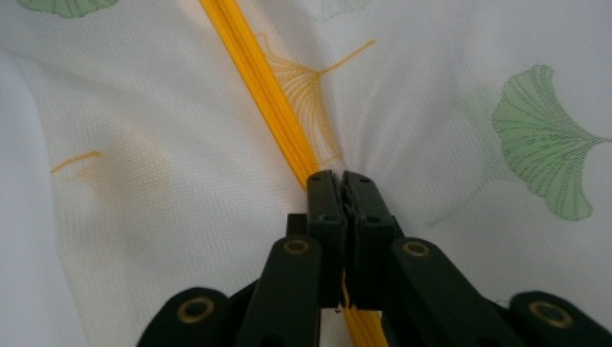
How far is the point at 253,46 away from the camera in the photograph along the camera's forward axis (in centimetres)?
10.9

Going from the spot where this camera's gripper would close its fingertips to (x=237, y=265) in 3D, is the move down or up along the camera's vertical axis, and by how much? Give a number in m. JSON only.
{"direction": "down", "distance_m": 0.021}

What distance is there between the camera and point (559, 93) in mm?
118

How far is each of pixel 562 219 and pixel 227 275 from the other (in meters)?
0.12

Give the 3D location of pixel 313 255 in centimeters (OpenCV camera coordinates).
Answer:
(0.2, 1.7, 6.7)

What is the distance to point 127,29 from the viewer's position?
0.11 m

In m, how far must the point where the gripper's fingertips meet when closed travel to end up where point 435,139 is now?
0.04

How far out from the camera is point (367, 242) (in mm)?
74

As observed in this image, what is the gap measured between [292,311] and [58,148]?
3.58 inches

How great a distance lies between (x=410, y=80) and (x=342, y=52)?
0.03 meters

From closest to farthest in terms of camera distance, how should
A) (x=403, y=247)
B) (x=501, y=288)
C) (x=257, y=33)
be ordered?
(x=403, y=247) < (x=501, y=288) < (x=257, y=33)

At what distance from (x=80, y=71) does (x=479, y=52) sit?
146 mm

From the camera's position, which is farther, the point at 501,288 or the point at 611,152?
the point at 611,152

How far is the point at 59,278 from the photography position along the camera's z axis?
0.11 metres

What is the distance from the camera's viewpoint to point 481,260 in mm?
94

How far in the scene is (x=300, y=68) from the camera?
0.356 feet

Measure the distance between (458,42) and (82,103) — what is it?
0.14 m

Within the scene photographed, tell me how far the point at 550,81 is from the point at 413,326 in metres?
0.11

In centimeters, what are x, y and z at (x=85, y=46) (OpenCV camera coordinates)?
(-7.4, -4.2, 10.5)

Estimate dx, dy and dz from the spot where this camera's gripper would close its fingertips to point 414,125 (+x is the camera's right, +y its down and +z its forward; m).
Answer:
(0.033, -0.025, 0.008)

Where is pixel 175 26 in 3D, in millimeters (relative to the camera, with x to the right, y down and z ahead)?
(-45, -51, 108)

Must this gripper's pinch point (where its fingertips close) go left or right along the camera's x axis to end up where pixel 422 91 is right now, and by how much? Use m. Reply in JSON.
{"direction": "right", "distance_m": 0.037}

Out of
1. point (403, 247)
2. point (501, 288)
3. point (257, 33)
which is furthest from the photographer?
point (257, 33)

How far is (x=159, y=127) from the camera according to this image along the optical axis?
98 millimetres

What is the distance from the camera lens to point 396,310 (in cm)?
6.9

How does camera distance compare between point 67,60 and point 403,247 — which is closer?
point 403,247

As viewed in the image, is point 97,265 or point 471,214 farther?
point 471,214
